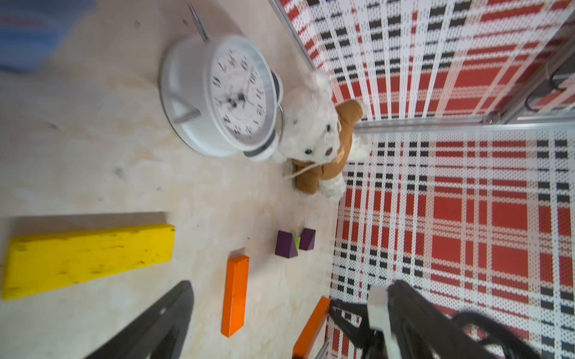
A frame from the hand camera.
Input: Which object has the larger distance to the gripper's fingertips, the orange bar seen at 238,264 or the clock? Return JSON.
Output: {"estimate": "orange bar"}
Input: The yellow block seen at 51,262 must be brought in line with the gripper. Does it move left or right in the image? Return JSON.
Output: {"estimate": "right"}
Input: Would getting the yellow block seen at 51,262 to the orange bar involve moving it closer to the camera or farther from the camera? Return JSON.
Output: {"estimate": "farther"}
Input: To get to the yellow block seen at 51,262, what vertical direction in the photo does the clock need to move in? Return JSON.
Output: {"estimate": "down"}
